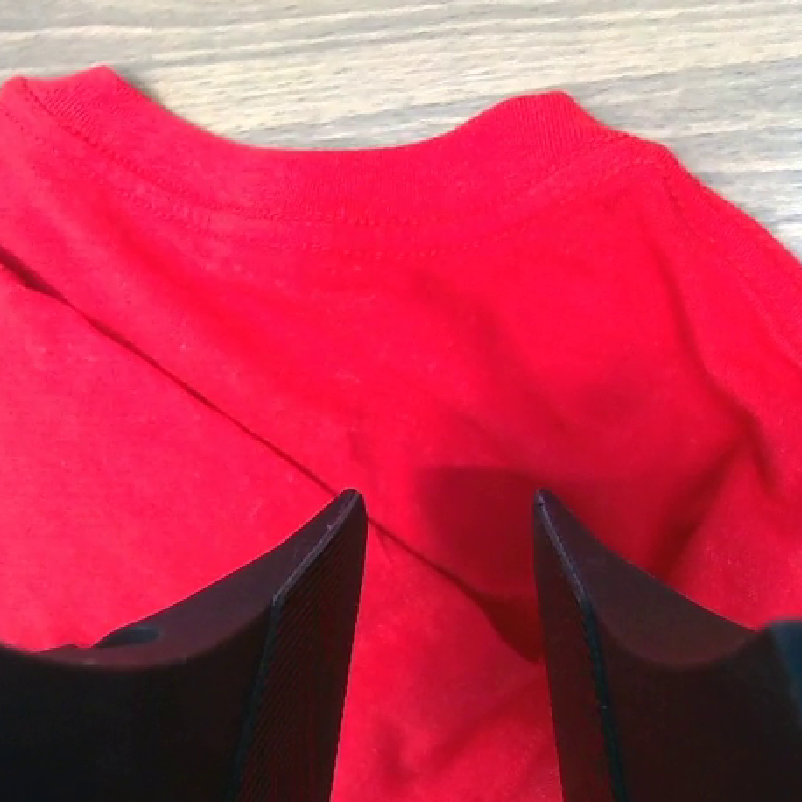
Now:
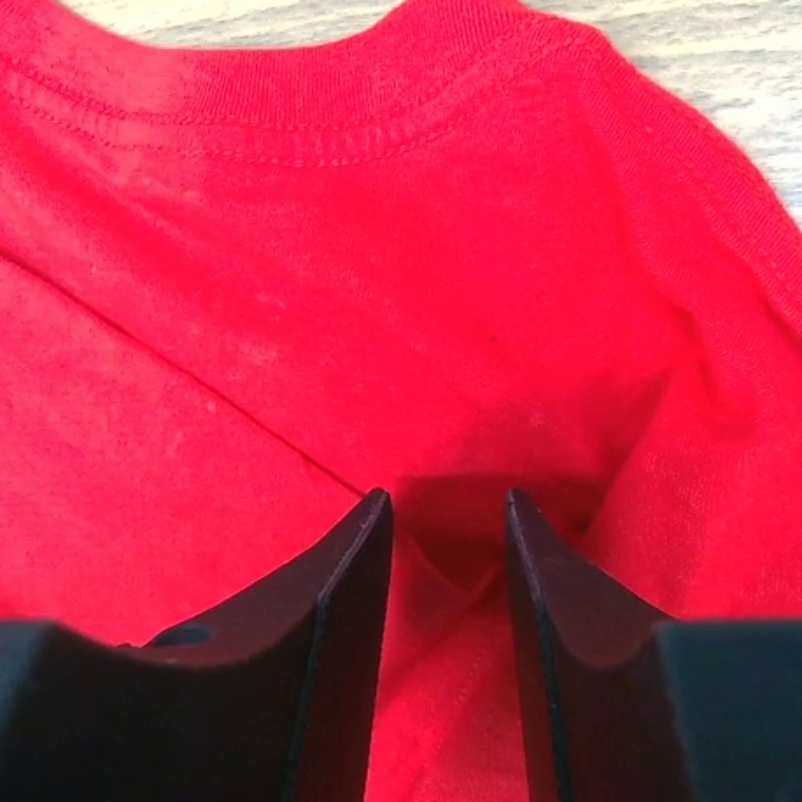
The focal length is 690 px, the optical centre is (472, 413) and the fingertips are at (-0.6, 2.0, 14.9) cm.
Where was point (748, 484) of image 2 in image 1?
out of view
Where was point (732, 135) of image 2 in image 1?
[793, 247]
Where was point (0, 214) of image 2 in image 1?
[101, 294]
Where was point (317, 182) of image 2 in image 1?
[397, 273]
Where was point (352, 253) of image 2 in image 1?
[428, 338]
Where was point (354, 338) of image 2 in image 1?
[427, 418]
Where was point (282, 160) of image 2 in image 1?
[365, 252]
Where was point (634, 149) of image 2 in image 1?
[697, 258]
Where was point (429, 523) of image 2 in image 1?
[497, 596]
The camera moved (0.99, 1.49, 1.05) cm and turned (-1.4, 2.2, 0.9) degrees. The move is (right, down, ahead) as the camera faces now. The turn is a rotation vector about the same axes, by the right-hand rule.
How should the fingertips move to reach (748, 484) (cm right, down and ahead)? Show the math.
In image 1: out of view, so can't triangulate
Depth ≈ 13.1 cm
Right of the camera = (x - centre x) × depth / focal length = (748 - 472) × 13.1 / 690 = 5.2 cm
Down from the camera = (y - centre y) × depth / focal length = (484 - 413) × 13.1 / 690 = 1.3 cm
Offset = (right, down, depth) - fingertips = (5.2, 1.3, 13.1) - (-0.6, 2.0, 14.9) = (5.8, -0.7, -1.8) cm
Between the fingers? no
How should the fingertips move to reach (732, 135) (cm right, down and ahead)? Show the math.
In image 1: (793, 247)
Lens distortion: small
Corrected for the turn = (793, 247) rotated by (1.4, -2.2, -0.9) degrees = (760, 227)
Disparity in y = 227 - 135 = 92 px
Pixels from centre = 227 - 413 = -186 px
Depth = (focal length × move down - pixels from centre × move ahead) / disparity = (690 × 1.49 - (-186) × 1.05) / 92 = (1028.1 - (-195.3)) / 92 = 1223.4 / 92 = 13.3 cm
Right of the camera = (x - centre x) × depth / focal length = (732 - 472) × 13.3 / 690 = 5.0 cm
Down from the camera = (y - centre y) × depth / focal length = (135 - 413) × 13.3 / 690 = -5.4 cm
Offset = (right, down, depth) - fingertips = (5.0, -5.4, 13.3) - (-0.6, 2.0, 14.9) = (5.6, -7.4, -1.6) cm
Between the fingers? no
